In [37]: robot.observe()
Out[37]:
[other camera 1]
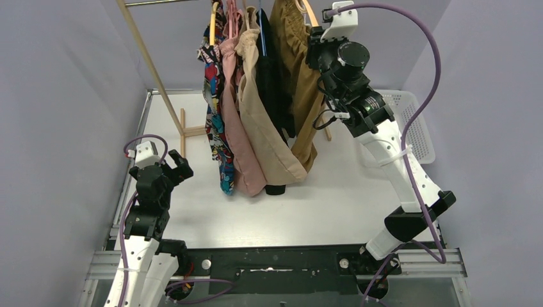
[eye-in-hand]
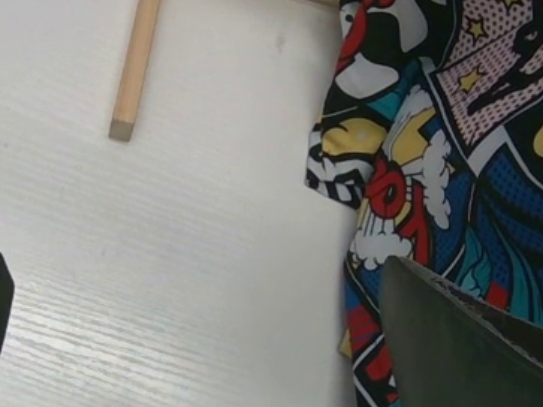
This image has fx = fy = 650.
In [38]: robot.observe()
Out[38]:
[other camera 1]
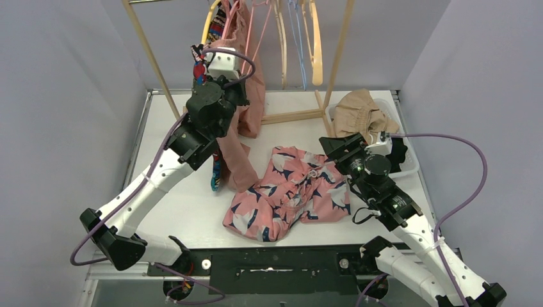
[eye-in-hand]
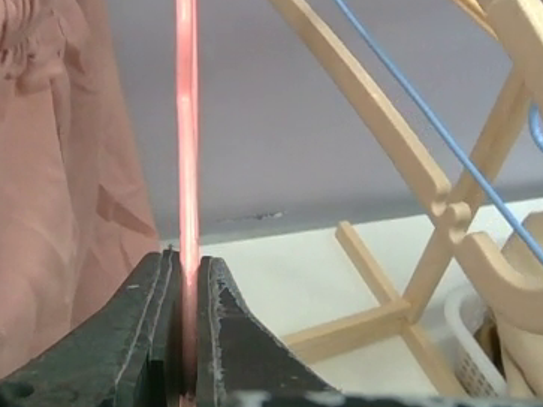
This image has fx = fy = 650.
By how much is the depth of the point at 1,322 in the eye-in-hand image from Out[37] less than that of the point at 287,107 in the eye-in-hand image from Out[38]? 52cm
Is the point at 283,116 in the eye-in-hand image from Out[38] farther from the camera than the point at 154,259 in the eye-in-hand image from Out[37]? yep
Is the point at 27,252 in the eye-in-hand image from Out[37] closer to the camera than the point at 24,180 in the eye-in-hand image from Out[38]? nope
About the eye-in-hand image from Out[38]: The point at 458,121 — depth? ~75cm
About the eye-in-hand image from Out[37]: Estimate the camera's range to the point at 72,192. ~33cm
